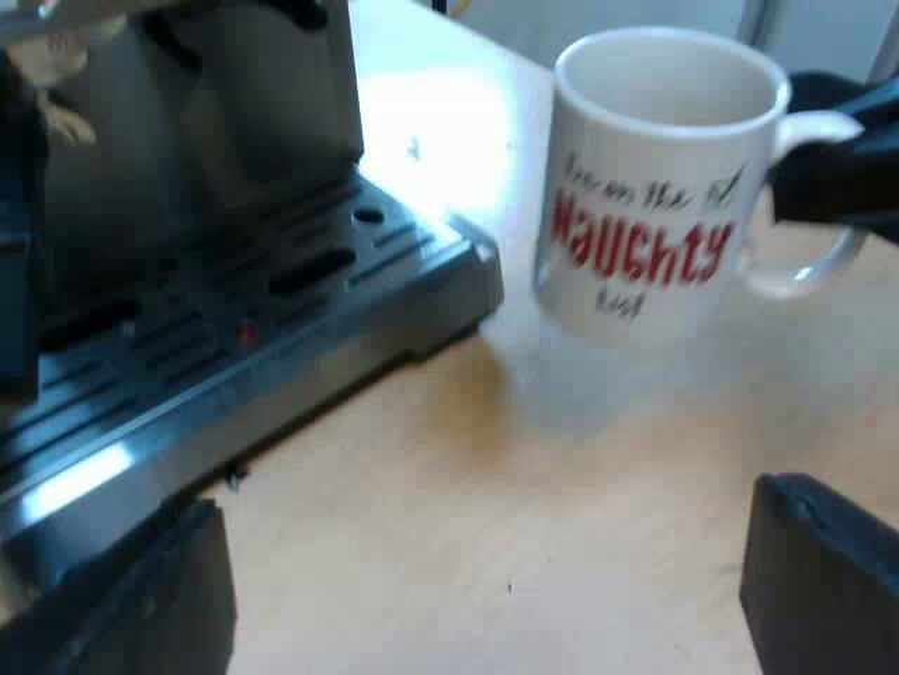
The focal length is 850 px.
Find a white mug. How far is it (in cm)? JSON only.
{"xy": [653, 197], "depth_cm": 28.5}
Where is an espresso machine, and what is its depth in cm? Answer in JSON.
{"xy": [211, 99], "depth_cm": 44.6}
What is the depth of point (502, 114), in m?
0.719
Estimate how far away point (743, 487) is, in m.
0.456
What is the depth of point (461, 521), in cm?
42.2
